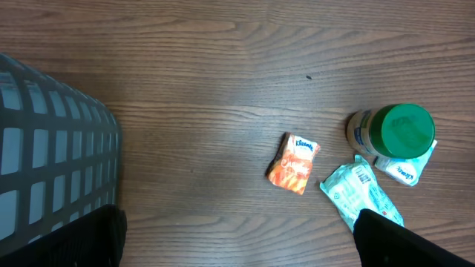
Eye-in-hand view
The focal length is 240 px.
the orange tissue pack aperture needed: 5.1 centimetres.
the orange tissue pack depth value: 32.5 centimetres.
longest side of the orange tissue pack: 7.4 centimetres.
